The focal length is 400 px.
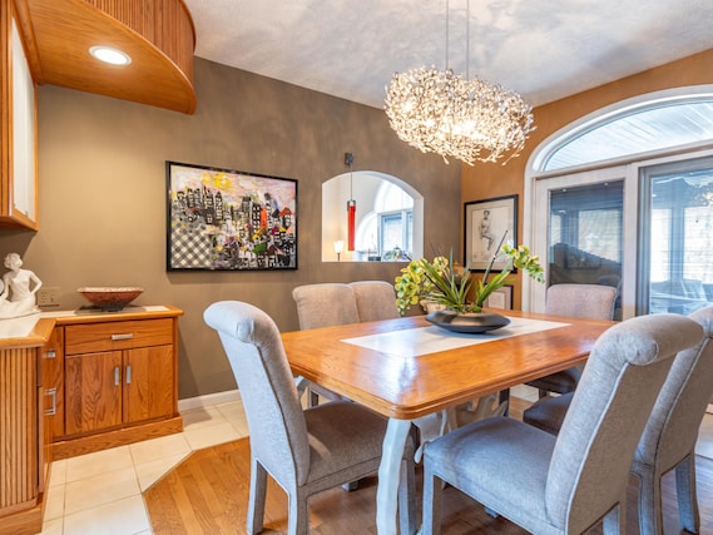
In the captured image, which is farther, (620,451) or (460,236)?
(460,236)

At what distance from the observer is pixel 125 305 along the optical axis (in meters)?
2.62

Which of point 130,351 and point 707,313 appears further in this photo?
point 130,351

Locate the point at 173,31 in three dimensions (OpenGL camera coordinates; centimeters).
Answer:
(-106, 137, -230)

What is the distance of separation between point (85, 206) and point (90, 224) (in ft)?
0.42

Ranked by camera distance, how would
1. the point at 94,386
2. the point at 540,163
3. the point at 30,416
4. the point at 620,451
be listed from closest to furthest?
the point at 620,451
the point at 30,416
the point at 94,386
the point at 540,163

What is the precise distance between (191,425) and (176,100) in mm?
2287

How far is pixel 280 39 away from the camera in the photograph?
2805mm

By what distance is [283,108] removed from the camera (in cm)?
346

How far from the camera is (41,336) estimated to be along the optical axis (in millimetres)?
1722

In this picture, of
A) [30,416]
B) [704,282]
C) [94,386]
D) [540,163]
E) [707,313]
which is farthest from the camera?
[540,163]

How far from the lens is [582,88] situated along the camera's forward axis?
364cm

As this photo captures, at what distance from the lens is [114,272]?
9.09ft

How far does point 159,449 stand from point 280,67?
290 centimetres

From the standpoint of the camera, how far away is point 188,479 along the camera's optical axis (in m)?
2.10

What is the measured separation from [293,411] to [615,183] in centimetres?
363

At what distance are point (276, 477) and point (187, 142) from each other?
8.37 ft

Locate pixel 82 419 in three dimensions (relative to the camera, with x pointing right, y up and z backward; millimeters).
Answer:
(-1625, -897, -2331)

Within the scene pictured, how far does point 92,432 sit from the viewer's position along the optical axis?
2.37 m

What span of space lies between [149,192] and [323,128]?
1.65 metres

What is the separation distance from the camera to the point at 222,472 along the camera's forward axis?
2.17 meters

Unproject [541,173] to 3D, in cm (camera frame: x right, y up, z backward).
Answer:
(188, 95, -404)

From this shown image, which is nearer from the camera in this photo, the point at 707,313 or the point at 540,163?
the point at 707,313
